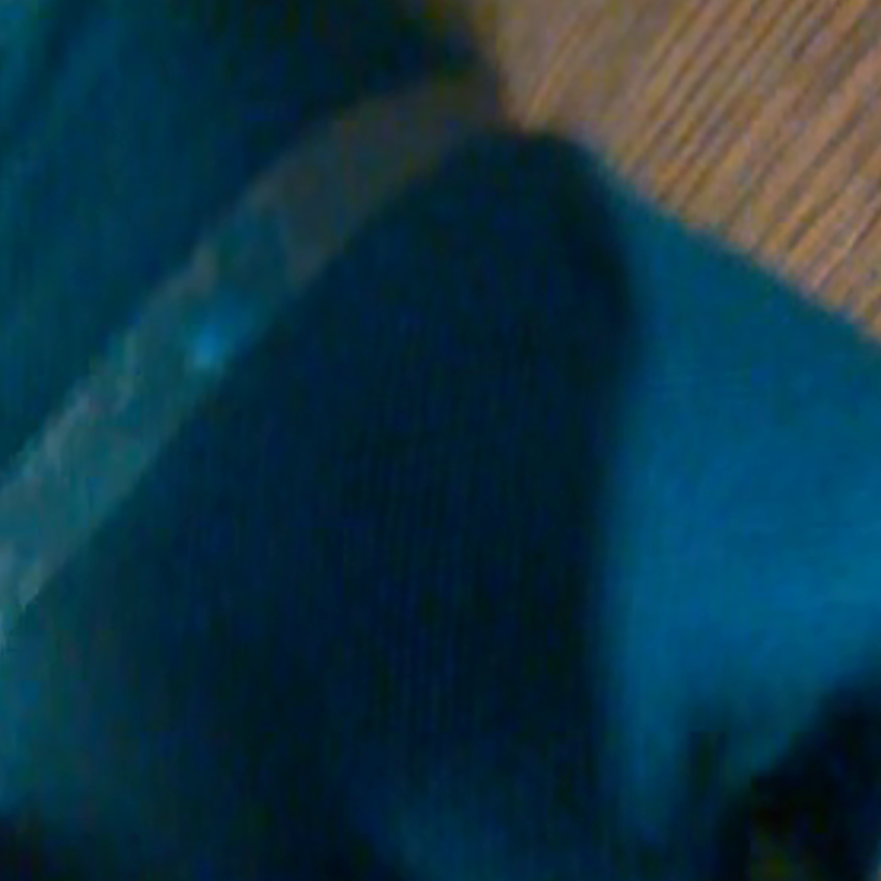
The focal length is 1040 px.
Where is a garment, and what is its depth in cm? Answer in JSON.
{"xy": [567, 532], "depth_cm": 8.5}
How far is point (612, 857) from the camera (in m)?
0.080
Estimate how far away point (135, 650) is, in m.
0.092
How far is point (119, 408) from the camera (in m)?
0.102
